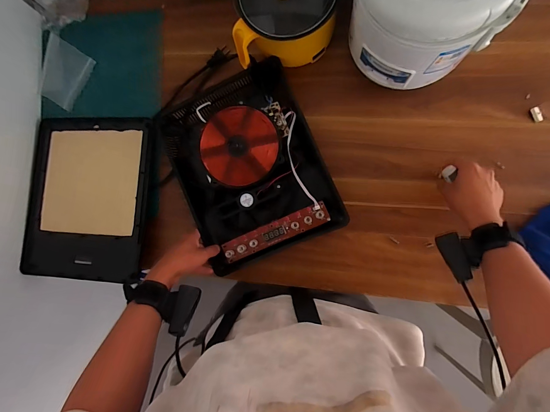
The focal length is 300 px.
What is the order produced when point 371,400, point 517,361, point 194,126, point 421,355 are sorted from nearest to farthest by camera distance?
1. point 371,400
2. point 517,361
3. point 421,355
4. point 194,126

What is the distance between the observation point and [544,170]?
21.71 inches

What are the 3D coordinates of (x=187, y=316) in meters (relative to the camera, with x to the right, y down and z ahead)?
(-0.131, 0.167, 0.450)

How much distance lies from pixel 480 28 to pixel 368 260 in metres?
0.392

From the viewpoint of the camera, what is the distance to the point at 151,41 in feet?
2.186

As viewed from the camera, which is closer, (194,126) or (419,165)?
(419,165)

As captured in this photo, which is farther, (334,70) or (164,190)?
(164,190)

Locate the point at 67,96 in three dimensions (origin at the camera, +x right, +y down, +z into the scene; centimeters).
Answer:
(-47.4, -25.1, 68.5)

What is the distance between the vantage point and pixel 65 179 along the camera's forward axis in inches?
26.59

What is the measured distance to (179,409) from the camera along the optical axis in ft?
0.996

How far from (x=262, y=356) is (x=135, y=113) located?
2.000 ft

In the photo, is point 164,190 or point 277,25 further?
point 164,190

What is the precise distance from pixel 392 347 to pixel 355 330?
12.9 cm

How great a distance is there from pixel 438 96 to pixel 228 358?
0.562 meters

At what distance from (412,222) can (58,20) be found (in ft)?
2.852

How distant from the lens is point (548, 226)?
518 mm

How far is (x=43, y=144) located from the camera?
27.04 inches

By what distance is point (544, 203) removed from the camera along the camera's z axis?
0.541m

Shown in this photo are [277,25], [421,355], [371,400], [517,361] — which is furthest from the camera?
[277,25]

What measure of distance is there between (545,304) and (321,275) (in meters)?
0.334

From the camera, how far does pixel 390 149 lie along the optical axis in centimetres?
58.0

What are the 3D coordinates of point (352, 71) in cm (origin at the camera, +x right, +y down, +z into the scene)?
(15.0, -26.1, 58.1)

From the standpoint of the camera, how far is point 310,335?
0.356 metres
